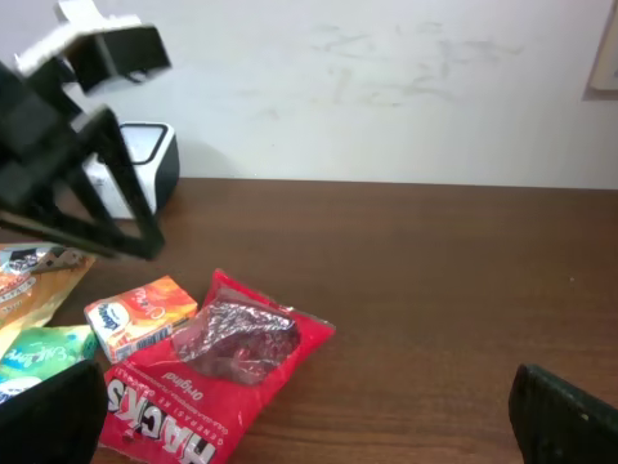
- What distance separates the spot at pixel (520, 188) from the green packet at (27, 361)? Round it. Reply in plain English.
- 62 cm
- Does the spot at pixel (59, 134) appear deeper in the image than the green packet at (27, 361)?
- no
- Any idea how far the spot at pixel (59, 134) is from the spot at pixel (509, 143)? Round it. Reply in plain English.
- About 57 cm.
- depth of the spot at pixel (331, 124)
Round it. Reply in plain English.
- Approximately 59 cm.
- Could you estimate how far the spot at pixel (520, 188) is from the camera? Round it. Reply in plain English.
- Roughly 61 cm.
